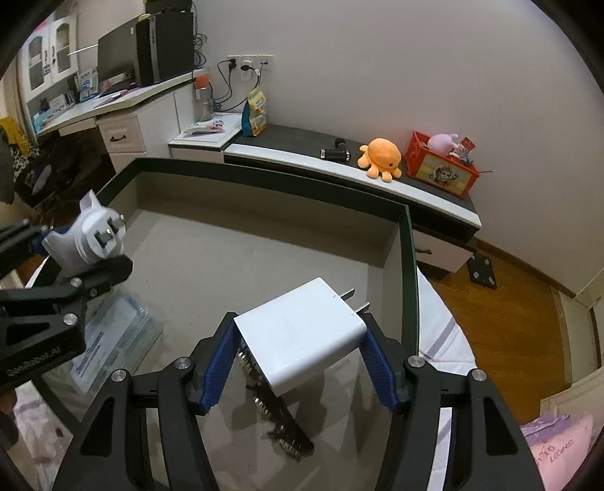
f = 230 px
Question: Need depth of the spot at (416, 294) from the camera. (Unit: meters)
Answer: 0.124 m.

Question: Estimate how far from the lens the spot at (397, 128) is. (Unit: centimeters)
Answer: 92.4 cm.

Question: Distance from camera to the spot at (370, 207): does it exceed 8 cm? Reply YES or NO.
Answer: YES.

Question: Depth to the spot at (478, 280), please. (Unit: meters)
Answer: 1.081 m.

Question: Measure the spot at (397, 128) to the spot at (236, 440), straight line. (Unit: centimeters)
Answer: 121.8 cm.

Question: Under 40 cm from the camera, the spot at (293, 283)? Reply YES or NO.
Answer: YES.

